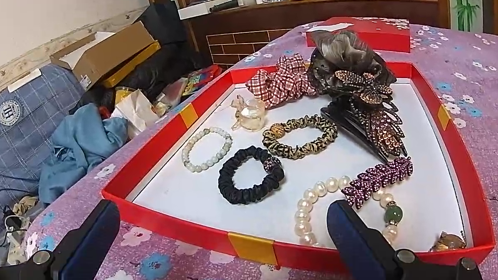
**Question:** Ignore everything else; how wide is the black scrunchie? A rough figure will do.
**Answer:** The estimated width of the black scrunchie is 5 centimetres.

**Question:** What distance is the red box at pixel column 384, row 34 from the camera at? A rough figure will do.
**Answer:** Measured from the camera, the red box at pixel column 384, row 34 is 41 centimetres away.

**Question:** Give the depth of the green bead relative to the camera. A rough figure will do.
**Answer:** From the lens, the green bead is about 13 centimetres away.

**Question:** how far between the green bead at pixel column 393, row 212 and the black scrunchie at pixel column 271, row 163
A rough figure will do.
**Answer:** The vector from the green bead at pixel column 393, row 212 to the black scrunchie at pixel column 271, row 163 has a length of 10 centimetres.

